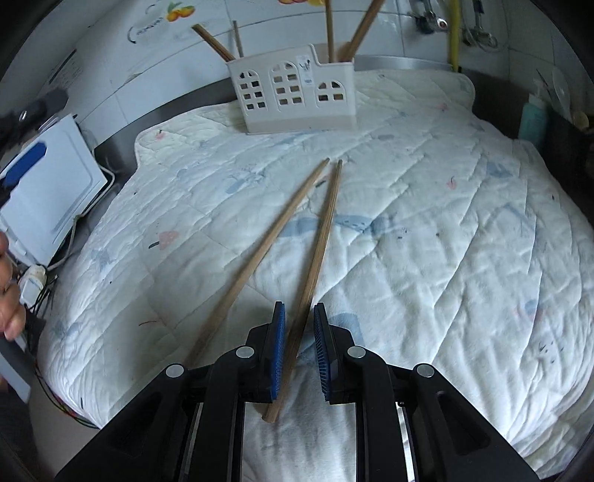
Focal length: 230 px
Of the two, the point at (355, 218) and the point at (151, 139), which one is farther back? The point at (151, 139).
Tell me how far it is between the point at (170, 194) and the point at (355, 218). [cm] 24.3cm.
From where the camera sits, does the point at (209, 331) lie nearer than the point at (434, 319)? No.
Estimate the camera's range to the point at (345, 284). [cm] 13.8cm.
Who's closer to the camera, the point at (224, 202) or the point at (170, 194)? The point at (224, 202).
